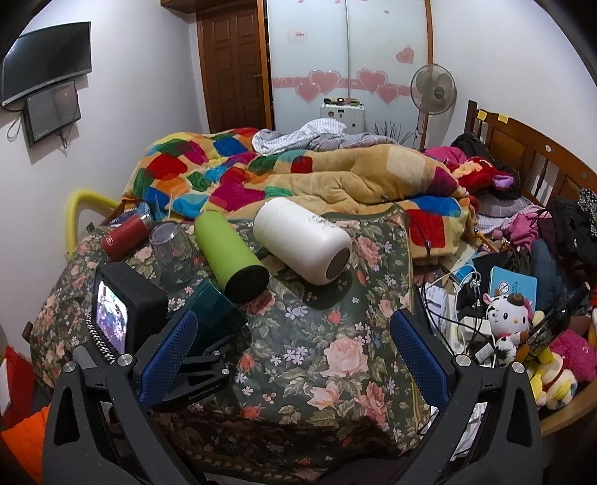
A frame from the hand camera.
- camera range to the point at <135, 305>: 5 inches
- range to the point at <182, 115>: 81 inches
- Euclidean the point at <250, 235>–the point at <465, 351>: 21 inches
- closest between the point at <323, 285> and the point at <193, 142>: the point at <323, 285>
- measured depth of the point at <465, 351>: 14 inches
- the point at <250, 235> vs the point at <133, 161> farther: the point at <133, 161>
- true distance the point at <182, 115> to the point at <135, 305>: 106 inches
